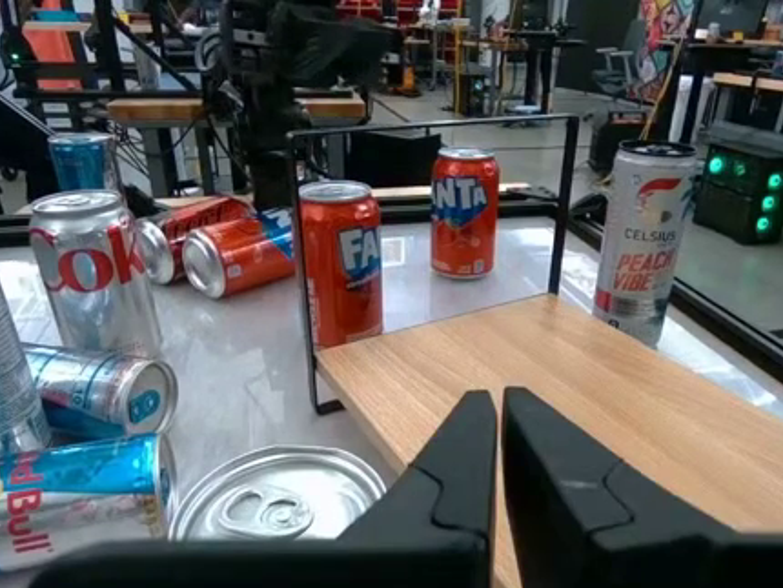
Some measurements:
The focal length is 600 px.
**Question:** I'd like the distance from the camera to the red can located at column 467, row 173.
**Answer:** Its depth is about 0.557 meters.

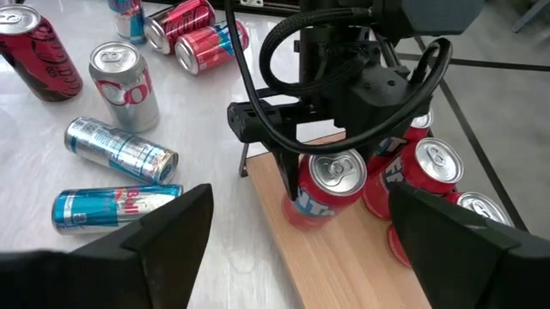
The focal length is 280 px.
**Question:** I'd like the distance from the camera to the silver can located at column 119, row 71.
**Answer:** Its depth is about 0.324 meters.

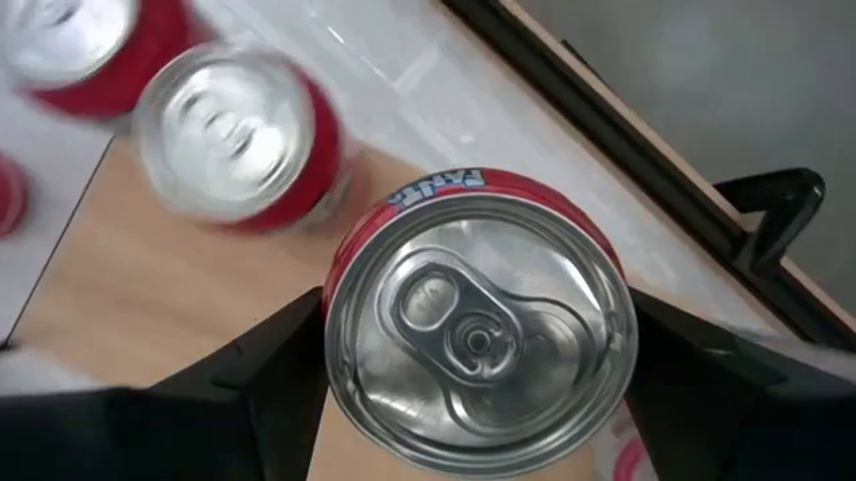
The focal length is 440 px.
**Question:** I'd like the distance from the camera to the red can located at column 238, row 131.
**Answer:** Its depth is about 0.137 meters.

